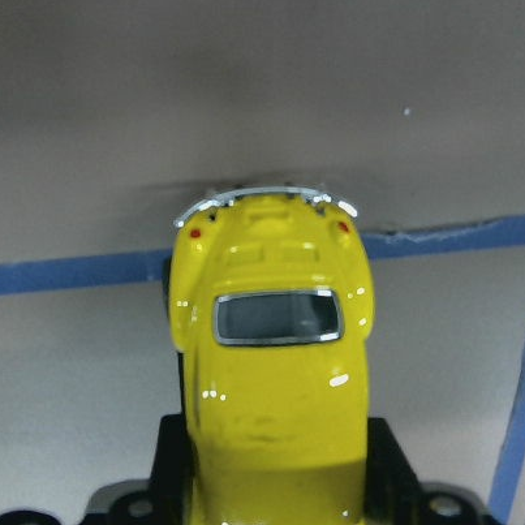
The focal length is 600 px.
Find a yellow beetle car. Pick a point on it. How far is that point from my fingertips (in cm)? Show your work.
Where the fingertips would meet: pixel (271, 452), depth ≈ 16.0 cm
Yellow beetle car: pixel (271, 296), depth ≈ 13.0 cm
Forward = object depth - fingertip depth = 13.0 - 16.0 = -3.0 cm
Right of the fingertips ≈ -0.2 cm
Down from the fingertips ≈ -4.5 cm
Total distance = √(forward² + right² + down²) = √((-3.0)² + (-0.2)² + (-4.5)²) = 5.4 cm
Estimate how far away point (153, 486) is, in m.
0.121
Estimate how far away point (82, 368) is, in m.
0.187
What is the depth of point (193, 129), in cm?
15.3
